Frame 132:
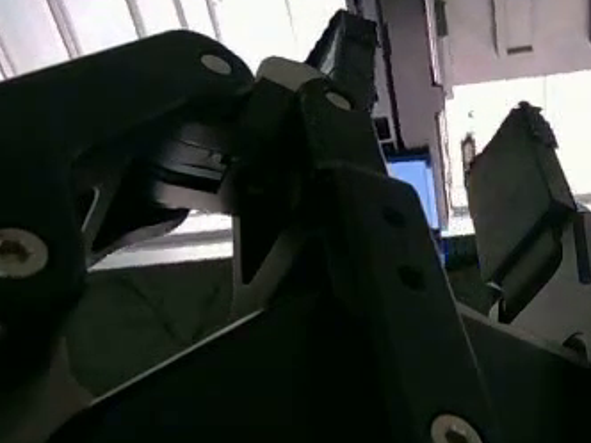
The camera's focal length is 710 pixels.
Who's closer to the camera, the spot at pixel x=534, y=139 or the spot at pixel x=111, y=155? the spot at pixel x=111, y=155
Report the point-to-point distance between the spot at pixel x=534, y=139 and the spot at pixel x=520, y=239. about 0.024 meters
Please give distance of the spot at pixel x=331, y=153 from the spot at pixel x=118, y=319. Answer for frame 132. about 1.653 meters
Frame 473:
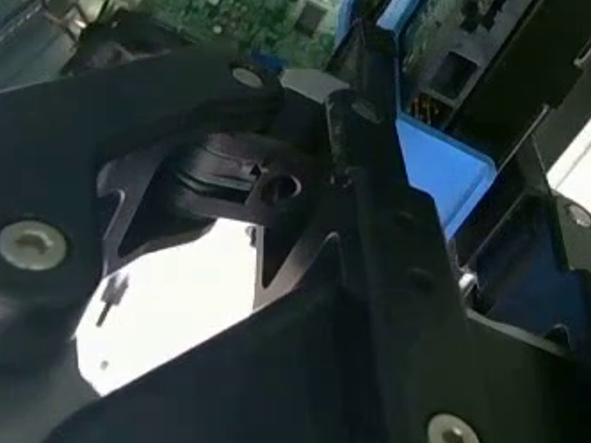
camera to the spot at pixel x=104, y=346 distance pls about 0.678 meters
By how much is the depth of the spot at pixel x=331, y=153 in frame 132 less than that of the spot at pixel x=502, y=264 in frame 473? 0.023 meters
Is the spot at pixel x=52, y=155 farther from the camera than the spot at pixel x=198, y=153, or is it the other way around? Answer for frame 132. the spot at pixel x=198, y=153
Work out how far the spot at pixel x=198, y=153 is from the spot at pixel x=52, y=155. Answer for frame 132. about 0.028 meters
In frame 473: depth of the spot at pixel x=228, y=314 about 0.640 meters
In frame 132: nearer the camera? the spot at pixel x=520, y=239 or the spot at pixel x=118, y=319 the spot at pixel x=520, y=239
